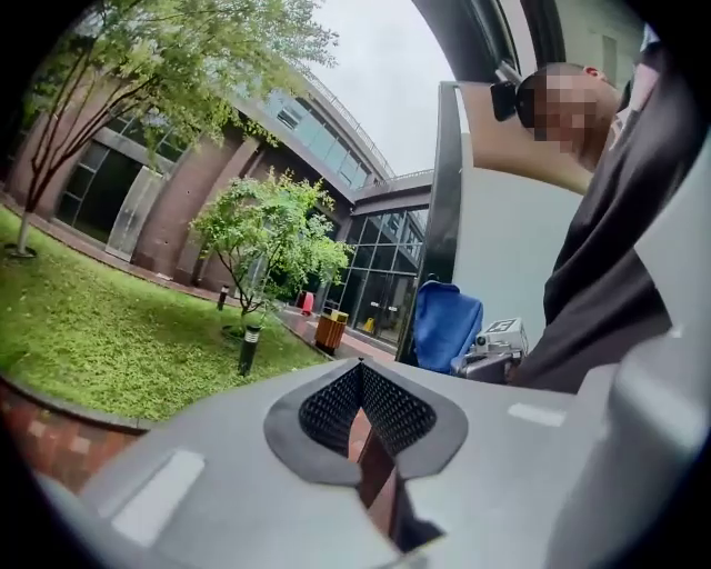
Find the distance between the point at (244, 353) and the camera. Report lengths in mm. 1357 millimetres from the camera.
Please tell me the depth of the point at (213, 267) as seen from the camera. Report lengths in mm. Close to 4034 millimetres.
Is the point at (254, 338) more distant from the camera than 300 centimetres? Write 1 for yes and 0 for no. 0
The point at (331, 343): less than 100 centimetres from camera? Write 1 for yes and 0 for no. 0
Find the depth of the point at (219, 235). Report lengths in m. Somewhere near 1.736 metres.
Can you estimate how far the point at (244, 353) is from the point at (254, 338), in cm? ~18.2 centimetres
